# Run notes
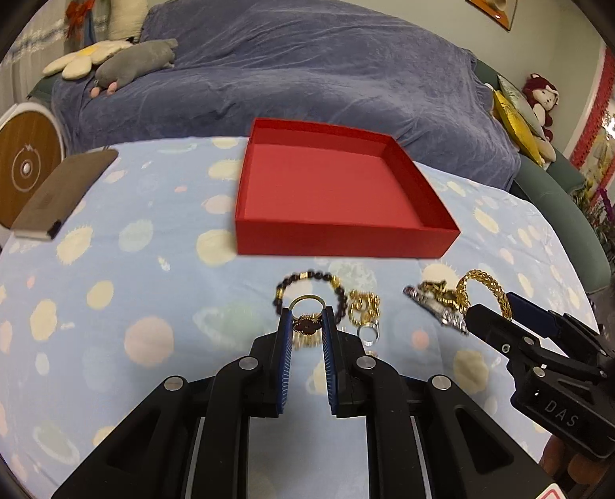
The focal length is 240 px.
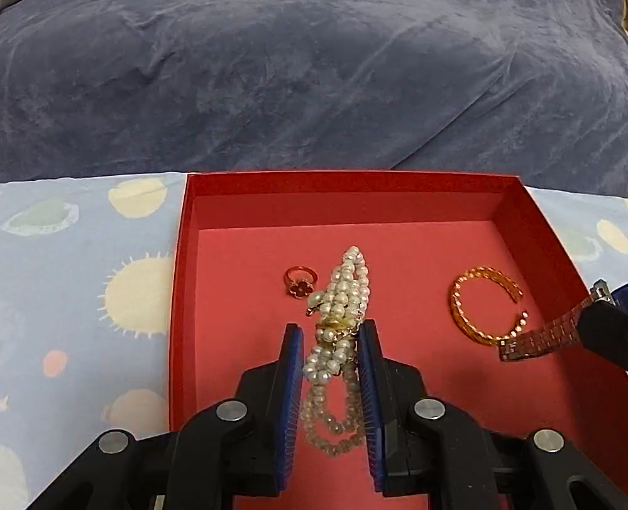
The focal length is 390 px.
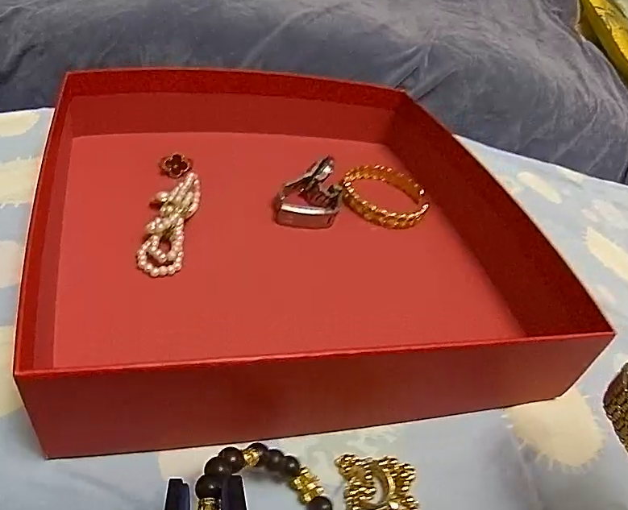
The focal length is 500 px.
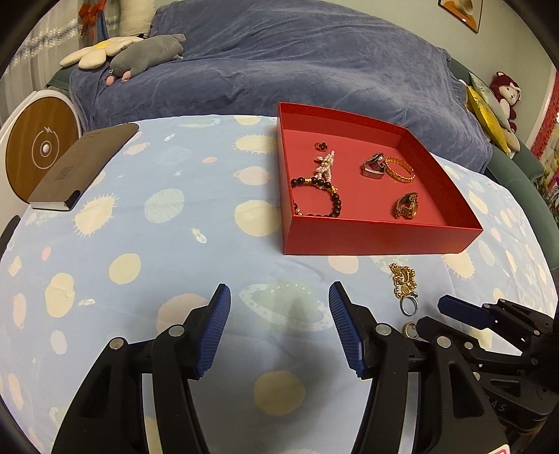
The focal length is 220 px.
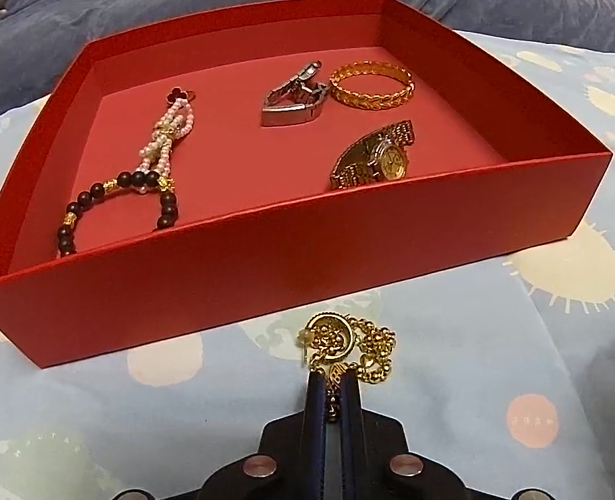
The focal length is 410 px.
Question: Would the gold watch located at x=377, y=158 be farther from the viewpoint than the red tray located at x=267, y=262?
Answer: yes

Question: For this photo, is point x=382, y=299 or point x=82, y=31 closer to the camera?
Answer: Out of point x=382, y=299 and point x=82, y=31, closest to the camera is point x=382, y=299.

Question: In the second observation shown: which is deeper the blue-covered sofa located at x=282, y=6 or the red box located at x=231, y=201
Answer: Seen from the camera, of the blue-covered sofa located at x=282, y=6 and the red box located at x=231, y=201 the further one is the blue-covered sofa.

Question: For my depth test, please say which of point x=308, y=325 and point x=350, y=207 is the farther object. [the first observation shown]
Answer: Out of point x=308, y=325 and point x=350, y=207, the one further from the camera is point x=350, y=207.

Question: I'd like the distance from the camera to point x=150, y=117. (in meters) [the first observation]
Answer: From the lens, point x=150, y=117 is about 0.650 m away.

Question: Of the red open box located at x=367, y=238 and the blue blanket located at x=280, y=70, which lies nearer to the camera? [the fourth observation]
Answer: Out of the red open box located at x=367, y=238 and the blue blanket located at x=280, y=70, closest to the camera is the red open box.

